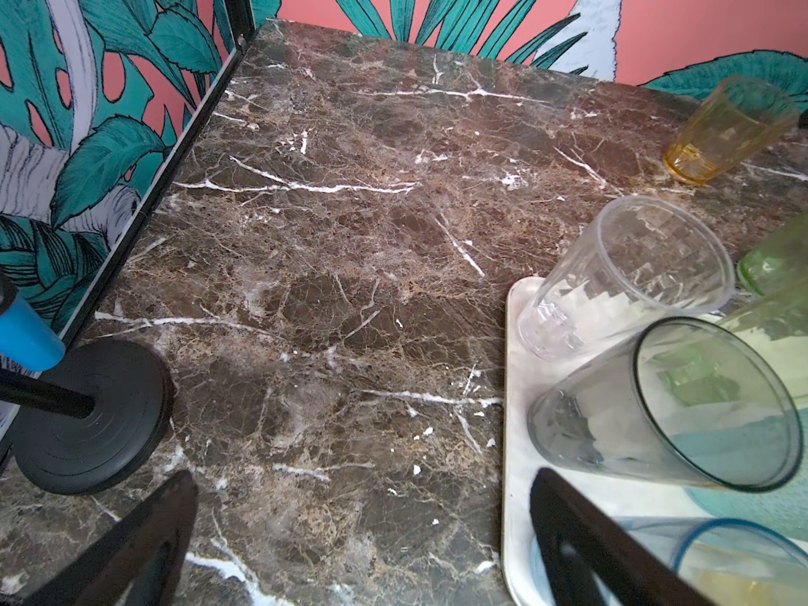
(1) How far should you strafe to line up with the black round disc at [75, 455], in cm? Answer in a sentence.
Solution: In the left-right direction, the black round disc at [75, 455] is displaced from the claw by 21.7 centimeters left.
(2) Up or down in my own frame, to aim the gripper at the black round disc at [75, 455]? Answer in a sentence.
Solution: In the tool frame, pointing straight at the black round disc at [75, 455] requires the gripper to move down.
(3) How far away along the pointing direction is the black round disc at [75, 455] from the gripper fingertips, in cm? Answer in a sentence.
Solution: The approach depth from the fingertips to the black round disc at [75, 455] is about 11.6 centimeters.
